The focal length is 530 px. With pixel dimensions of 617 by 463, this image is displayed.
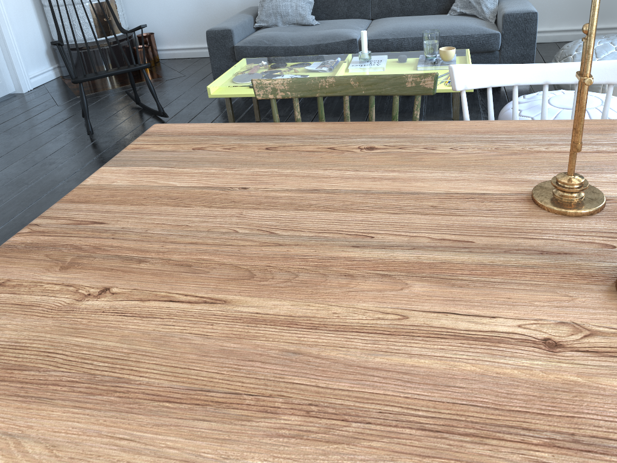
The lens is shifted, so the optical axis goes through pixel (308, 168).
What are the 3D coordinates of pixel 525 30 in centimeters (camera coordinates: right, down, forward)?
(144, -91, 352)

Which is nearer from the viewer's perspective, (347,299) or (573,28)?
(347,299)

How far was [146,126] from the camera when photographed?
3.63 m

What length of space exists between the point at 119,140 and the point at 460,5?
2689 millimetres

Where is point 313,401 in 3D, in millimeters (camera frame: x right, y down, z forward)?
(5, 253, 574)

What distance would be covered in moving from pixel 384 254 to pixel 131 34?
499cm

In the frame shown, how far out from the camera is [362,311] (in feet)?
2.29

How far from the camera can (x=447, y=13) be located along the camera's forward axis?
14.0 feet

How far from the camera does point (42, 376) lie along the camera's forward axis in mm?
647

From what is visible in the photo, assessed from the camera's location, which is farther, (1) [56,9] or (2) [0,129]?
(1) [56,9]

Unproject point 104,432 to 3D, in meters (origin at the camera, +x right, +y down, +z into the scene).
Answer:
(-0.22, 0.28, 0.56)

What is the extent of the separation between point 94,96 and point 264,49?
1578 millimetres

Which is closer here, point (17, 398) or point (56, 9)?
point (17, 398)

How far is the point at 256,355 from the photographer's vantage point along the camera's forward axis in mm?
644

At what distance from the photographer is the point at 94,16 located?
484 cm

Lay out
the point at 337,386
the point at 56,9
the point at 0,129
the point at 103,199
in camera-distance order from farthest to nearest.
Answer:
the point at 56,9
the point at 0,129
the point at 103,199
the point at 337,386

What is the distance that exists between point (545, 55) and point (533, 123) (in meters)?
3.44

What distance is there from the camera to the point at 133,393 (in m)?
0.61

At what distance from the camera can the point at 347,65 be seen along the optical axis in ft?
37.4

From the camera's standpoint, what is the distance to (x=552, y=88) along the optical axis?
11.6 ft

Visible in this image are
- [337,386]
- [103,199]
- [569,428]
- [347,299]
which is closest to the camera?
[569,428]

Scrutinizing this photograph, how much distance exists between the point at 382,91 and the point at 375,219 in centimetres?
51

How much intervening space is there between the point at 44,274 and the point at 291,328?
0.44 metres
